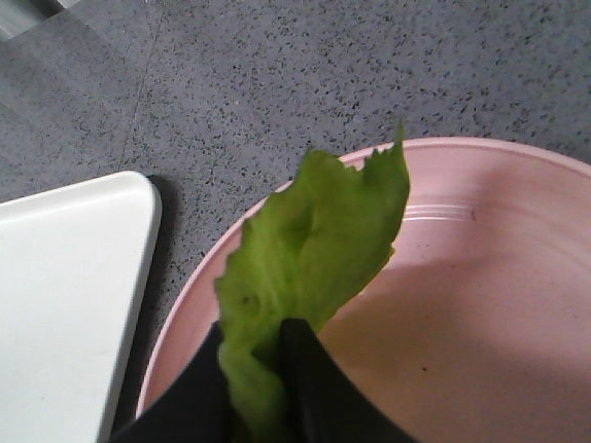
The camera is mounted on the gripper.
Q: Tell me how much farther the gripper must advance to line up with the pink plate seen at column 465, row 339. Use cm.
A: 4.4 centimeters
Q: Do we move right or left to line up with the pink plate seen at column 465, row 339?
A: Right
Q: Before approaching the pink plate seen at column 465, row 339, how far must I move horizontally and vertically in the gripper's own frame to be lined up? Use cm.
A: Right by 6.9 centimeters / down by 2.4 centimeters
